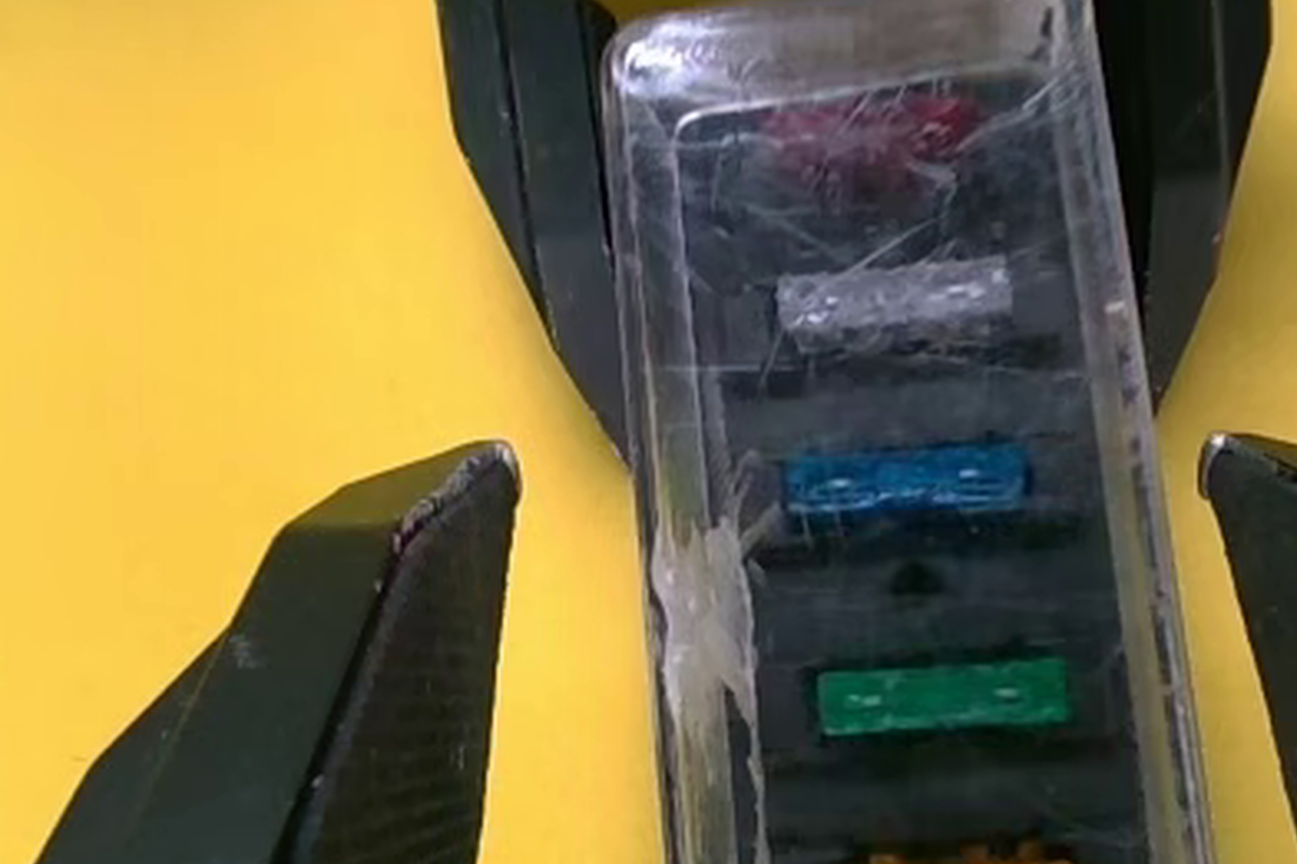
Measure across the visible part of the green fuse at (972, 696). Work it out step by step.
True span ~ 2.0 cm
Endpoints: (818, 705), (1066, 691)
Span in the image = sqrt((1066 - 818)**2 + (705 - 691)**2) = 248 px
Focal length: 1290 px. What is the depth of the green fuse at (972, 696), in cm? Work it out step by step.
Distance = focal length * true span / span in the image = 1290 * 2.0 / 248 = 10.4 cm
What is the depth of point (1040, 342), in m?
0.11
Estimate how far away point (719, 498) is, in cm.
11.2
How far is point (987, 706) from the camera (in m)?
0.11
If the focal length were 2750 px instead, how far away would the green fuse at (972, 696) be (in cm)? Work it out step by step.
Distance = focal length * true span / span in the image = 2750 * 2.0 / 248 = 22.2 cm
